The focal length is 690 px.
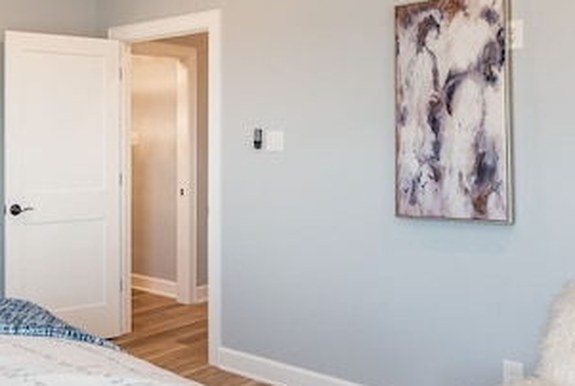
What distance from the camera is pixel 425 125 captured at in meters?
3.24

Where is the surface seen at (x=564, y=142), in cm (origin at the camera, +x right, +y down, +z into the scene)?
(107, -20, 297)

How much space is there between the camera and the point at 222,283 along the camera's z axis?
4.05 m

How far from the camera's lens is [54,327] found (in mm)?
2118

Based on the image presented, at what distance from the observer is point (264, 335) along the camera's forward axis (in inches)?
154

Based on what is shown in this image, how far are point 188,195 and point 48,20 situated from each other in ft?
6.61

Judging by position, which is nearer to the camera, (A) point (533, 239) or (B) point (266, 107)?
(A) point (533, 239)

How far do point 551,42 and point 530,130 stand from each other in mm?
356

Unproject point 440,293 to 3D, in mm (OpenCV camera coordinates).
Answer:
(672, 454, 3318)

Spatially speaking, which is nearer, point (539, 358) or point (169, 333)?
point (539, 358)

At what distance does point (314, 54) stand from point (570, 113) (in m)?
1.25

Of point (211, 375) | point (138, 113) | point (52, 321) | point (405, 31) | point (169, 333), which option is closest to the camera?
point (52, 321)

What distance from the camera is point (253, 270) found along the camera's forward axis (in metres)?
3.93

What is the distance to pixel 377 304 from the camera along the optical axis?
3498 mm

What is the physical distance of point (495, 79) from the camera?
3.05 meters

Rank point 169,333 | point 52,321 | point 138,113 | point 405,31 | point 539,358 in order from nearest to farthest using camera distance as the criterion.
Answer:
point 52,321
point 539,358
point 405,31
point 169,333
point 138,113

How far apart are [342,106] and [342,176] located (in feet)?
1.16

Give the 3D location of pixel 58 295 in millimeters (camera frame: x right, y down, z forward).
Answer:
(-1442, 648, 4184)

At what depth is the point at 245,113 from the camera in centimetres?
391

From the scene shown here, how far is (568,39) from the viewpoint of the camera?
2.94 m

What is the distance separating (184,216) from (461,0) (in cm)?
331

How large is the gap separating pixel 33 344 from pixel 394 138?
2025 mm
